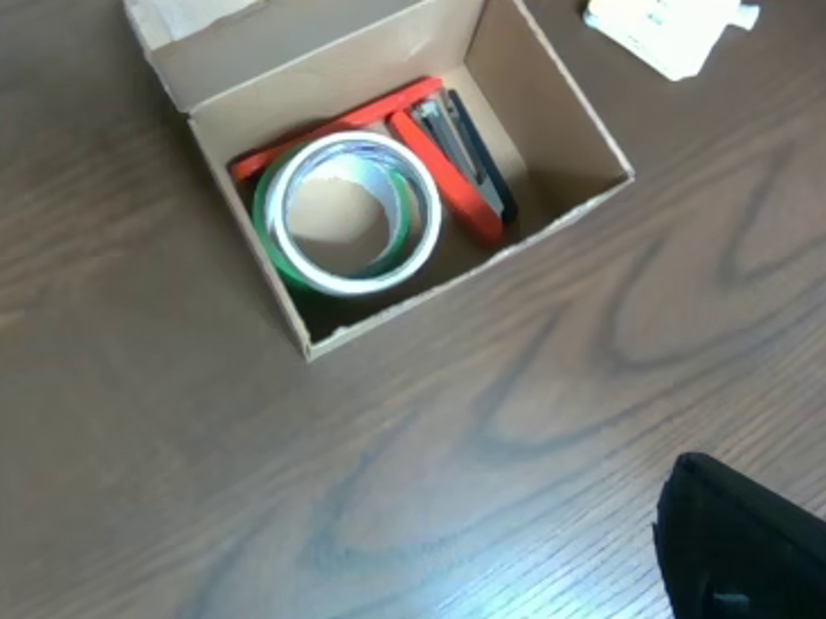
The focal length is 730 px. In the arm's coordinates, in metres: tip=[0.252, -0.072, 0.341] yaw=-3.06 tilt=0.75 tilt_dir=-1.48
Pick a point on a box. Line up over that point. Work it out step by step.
Box: pixel (361, 3)
Going straight down, the gripper lands at: (315, 460)
Gap right in the image ≈ 0.023 m
Gap up in the image ≈ 0.256 m
Image right, in the arm's axes = (cos(yaw), sin(yaw)) = (cos(-3.06), sin(-3.06)) = (-0.997, -0.082)
Image up, in the arm's axes = (-sin(yaw), cos(yaw)) = (0.082, -0.997)
Move = gap right × image right + gap up × image up = 0.023 × (-0.997, -0.082) + 0.256 × (0.082, -0.997) = (-0.002, -0.257) m
Goal = tip + move = (0.252, -0.072) + (-0.002, -0.257) = (0.250, -0.329) m
Distance to move = √((-0.002)² + (-0.257)²) = 0.257 m
Lined up before moving (within 0.02 m)? 0.257 ≥ 0.02, so no
